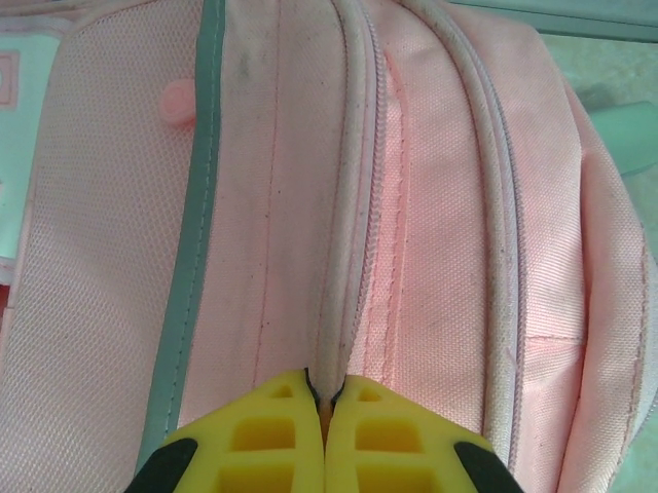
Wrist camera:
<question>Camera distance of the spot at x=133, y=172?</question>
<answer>The camera is 14.1 cm from the spot at x=133, y=172.</answer>
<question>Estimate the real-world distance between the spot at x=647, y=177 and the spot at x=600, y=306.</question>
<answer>Roughly 49.6 cm in a straight line.</answer>
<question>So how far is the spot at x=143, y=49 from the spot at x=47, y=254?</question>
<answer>approx 8.2 cm</answer>
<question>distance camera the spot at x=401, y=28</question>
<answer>Maybe 12.6 cm.</answer>
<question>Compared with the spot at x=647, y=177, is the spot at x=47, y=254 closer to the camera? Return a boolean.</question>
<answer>true</answer>
